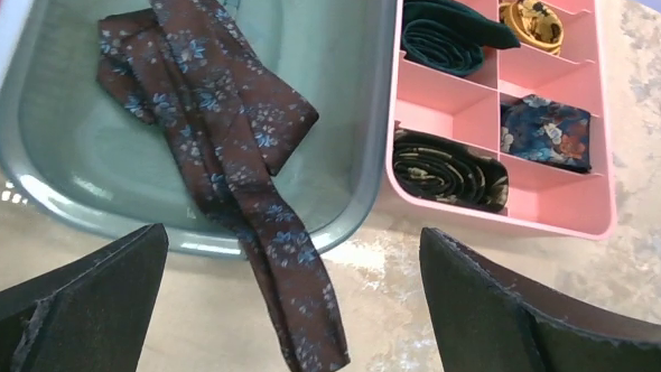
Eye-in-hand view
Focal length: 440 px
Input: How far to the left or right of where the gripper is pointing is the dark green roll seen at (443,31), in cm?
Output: 12.2 centimetres to the right
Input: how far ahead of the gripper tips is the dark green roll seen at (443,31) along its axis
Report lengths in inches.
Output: About 10.3 inches
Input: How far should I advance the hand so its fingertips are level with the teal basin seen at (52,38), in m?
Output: About 0.210 metres
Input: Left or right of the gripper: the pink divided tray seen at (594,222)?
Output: Right
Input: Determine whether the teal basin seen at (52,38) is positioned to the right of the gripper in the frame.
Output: No
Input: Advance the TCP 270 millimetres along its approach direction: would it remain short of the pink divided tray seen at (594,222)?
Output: No
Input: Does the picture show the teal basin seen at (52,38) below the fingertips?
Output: No
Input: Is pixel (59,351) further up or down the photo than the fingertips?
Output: Down
